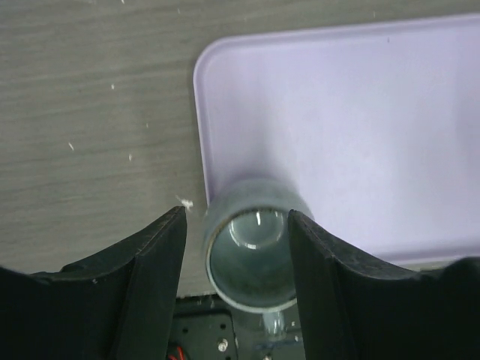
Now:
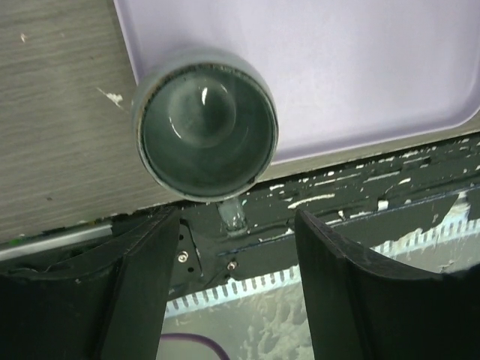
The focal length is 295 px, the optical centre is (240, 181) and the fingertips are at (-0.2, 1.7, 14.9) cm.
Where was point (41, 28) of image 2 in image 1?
[144, 151]
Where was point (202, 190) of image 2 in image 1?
[250, 298]
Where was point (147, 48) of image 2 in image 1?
[218, 171]
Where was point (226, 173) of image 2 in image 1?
[271, 279]
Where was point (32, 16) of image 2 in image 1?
[140, 144]
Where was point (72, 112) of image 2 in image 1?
[153, 211]
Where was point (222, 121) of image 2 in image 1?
[273, 233]
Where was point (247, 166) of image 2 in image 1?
[290, 282]
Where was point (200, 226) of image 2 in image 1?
[241, 317]
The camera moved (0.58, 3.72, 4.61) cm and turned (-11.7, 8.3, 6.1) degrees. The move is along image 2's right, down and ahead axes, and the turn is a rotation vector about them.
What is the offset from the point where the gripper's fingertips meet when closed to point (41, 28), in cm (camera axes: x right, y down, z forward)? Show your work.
In image 1: (144, 151)
Lens distortion: small
Without the rotation = (144, 151) rotated by (11.7, -8.3, -6.1) degrees = (82, 98)
Shift in y = 98 − 28 = 70 px
Pixels from centre = 98 − 181 = -83 px
Depth = (focal length × move down − pixels from centre × move ahead) ÷ shift = (295 × 3.72 − (-83) × 4.61) ÷ 70 = (1097.4 − (-382.63)) ÷ 70 = 1480.03 ÷ 70 = 21.1 cm
Right of the camera ≈ -14.4 cm
Down from the camera ≈ -11.1 cm
From the fingertips = (right, down, depth) − fingertips = (-14.4, -11.1, 21.1) − (-0.2, 1.7, 14.9) = (-14.2, -12.8, 6.2) cm
Between the fingers? no
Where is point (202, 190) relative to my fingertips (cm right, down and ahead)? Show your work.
In image 1: (250, 298)
Lens distortion: small
Without the rotation = (250, 298) rotated by (11.7, -8.3, -6.1) degrees = (216, 234)
Shift in y = 234 − 190 = 44 px
Pixels from centre = 234 − 181 = 53 px
Depth = (focal length × move down − pixels from centre × move ahead) ÷ shift = (295 × 3.72 − 53 × 4.61) ÷ 44 = (1097.4 − 244.33) ÷ 44 = 853.07 ÷ 44 = 19.4 cm
Right of the camera = (x − centre x) × depth ÷ focal length = (202 − 240) × 19.4 ÷ 295 = -2.5 cm
Down from the camera = (y − centre y) × depth ÷ focal length = (190 − 181) × 19.4 ÷ 295 = 0.6 cm
From the fingertips = (right, down, depth) − fingertips = (-2.5, 0.6, 19.4) − (-0.2, 1.7, 14.9) = (-2.3, -1.1, 4.5) cm
Between the fingers? no
